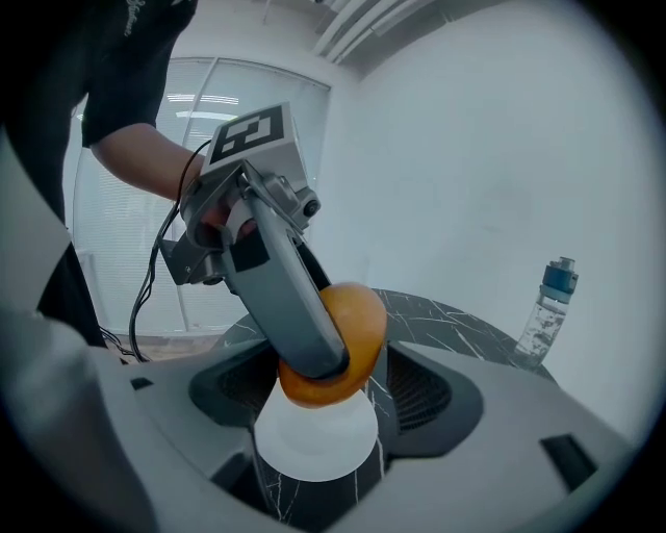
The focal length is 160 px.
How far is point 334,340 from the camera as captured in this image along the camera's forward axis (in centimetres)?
8.0

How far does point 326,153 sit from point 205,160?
4.716 feet

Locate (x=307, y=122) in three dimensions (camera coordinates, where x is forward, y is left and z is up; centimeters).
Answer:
(110.0, 22.4, 126.5)

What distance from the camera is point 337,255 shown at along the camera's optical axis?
1.198 metres

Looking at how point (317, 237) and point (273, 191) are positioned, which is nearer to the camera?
point (273, 191)

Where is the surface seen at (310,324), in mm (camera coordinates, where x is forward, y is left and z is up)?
(77, 11, -30)

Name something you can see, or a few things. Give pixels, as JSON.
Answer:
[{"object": "small white plate", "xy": [313, 449]}]

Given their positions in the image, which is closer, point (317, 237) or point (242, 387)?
point (242, 387)

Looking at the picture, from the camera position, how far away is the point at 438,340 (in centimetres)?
33.6

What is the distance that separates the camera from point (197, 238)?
0.094m

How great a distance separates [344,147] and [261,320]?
1413mm

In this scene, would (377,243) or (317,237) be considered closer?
(377,243)

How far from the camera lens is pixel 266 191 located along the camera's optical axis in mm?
104

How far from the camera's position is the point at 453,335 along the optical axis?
0.356m

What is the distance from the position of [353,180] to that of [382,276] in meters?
0.713

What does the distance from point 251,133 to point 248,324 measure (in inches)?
14.43

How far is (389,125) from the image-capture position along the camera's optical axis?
82.4 centimetres

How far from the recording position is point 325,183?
1245 mm
